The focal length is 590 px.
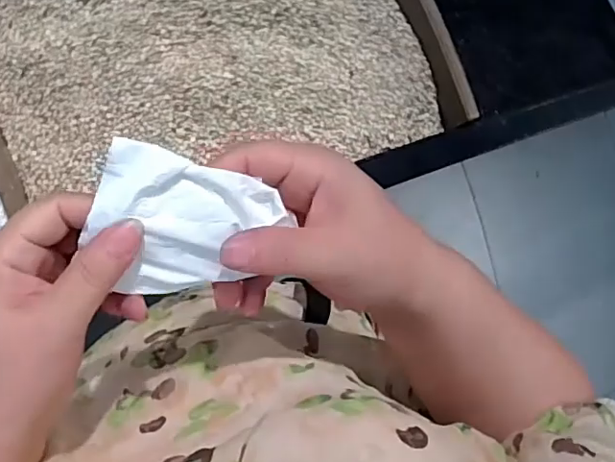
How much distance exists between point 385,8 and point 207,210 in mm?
392

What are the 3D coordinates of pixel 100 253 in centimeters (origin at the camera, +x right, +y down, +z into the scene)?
(-8.4, 0.9, 22.8)

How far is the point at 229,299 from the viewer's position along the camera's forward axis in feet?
0.91

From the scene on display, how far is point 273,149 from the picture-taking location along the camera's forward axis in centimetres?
27.0

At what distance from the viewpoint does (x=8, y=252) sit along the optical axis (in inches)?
8.80

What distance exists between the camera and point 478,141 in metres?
0.55

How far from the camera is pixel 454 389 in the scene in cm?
32.5

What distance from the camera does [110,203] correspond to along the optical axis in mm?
233

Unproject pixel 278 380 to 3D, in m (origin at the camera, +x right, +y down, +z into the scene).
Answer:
(-0.013, 0.077, 0.300)

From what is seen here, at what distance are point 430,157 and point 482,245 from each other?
1038 mm

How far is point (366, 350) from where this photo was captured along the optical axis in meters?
0.41

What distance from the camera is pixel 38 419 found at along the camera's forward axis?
0.755 ft

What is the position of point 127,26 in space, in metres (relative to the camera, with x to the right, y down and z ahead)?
(-0.142, -0.178, 0.467)

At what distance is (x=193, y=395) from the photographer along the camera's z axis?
318mm
